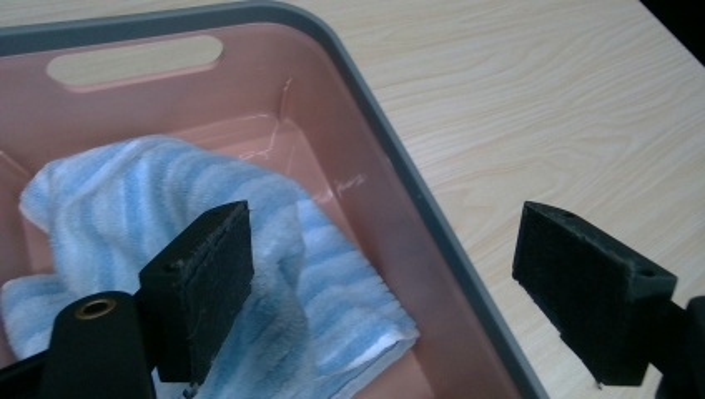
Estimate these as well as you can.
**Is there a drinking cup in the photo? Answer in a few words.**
No

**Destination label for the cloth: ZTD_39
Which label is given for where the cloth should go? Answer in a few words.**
ZTD_39

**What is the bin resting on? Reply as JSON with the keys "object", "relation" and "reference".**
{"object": "bin", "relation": "on", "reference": "light wood-grain surface"}

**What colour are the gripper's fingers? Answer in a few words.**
Black

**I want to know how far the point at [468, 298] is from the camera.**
The depth is 16.3 centimeters.

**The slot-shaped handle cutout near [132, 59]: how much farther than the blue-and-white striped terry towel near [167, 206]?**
The slot-shaped handle cutout near [132, 59] is farther by 9.9 centimeters.

